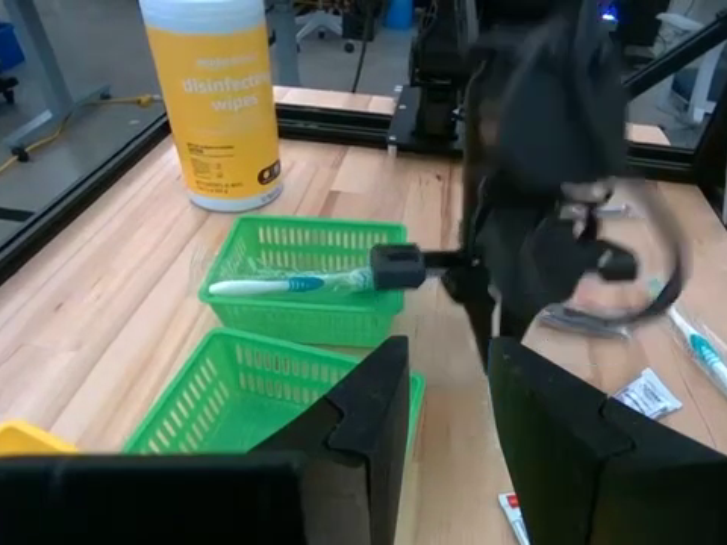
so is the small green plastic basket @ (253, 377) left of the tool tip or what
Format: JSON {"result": true}
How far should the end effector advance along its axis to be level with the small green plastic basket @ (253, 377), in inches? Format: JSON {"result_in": 8.2}
